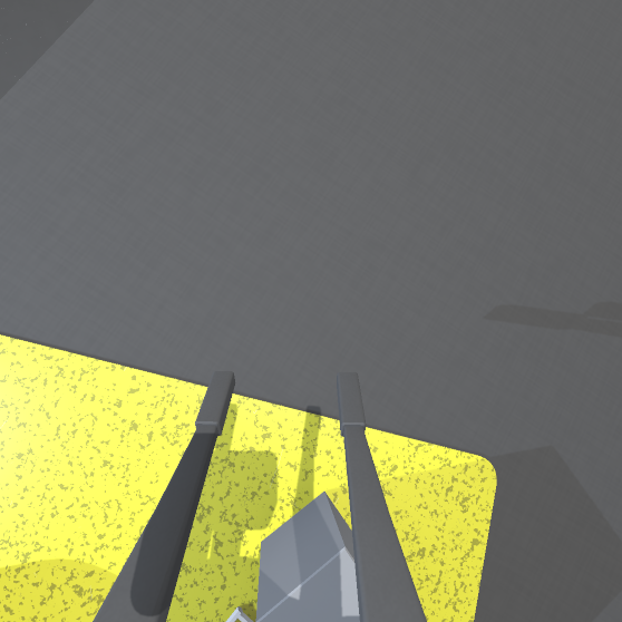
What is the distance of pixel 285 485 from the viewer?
189mm

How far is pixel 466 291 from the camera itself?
8.58 inches

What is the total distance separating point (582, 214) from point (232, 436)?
0.905 feet

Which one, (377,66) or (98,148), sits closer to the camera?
(98,148)

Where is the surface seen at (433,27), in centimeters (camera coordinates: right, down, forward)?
(8.7, -20.3, 24.0)

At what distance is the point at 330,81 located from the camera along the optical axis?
22.6cm

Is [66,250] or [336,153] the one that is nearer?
[66,250]

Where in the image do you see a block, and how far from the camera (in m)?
(309,569), 0.137 m

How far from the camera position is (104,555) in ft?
0.575

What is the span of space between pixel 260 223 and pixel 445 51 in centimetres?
18.4

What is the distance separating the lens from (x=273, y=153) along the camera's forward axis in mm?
215

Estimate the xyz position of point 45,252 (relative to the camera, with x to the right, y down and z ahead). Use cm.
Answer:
(-15.2, -3.3, 19.2)

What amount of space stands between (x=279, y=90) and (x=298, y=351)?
171 millimetres

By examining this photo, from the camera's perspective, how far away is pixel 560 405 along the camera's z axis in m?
0.215

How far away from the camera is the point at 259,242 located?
0.207 meters

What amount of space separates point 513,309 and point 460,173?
9.8 centimetres

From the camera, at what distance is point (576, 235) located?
232 mm

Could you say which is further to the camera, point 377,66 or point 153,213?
point 377,66
